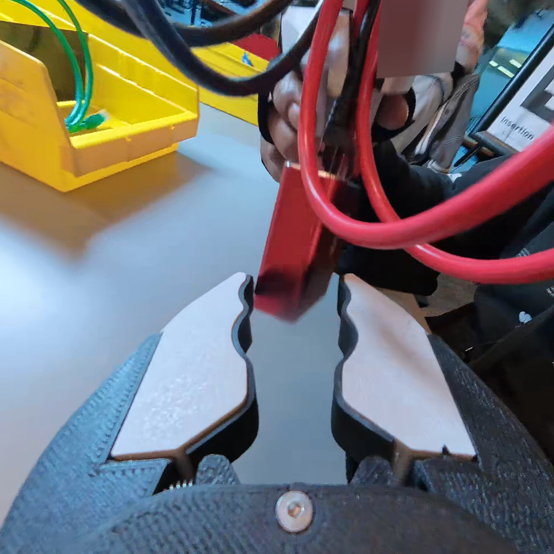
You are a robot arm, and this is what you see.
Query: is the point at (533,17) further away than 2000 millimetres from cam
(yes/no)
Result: Yes.
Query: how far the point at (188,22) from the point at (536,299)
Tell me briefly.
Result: ~6005 millimetres
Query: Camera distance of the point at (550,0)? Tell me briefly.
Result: 4458 millimetres.
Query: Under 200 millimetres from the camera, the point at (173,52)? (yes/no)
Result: Yes.
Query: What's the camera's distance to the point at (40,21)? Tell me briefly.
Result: It's roughly 417 millimetres from the lens.
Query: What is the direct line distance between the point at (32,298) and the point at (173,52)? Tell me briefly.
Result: 191 millimetres or so.
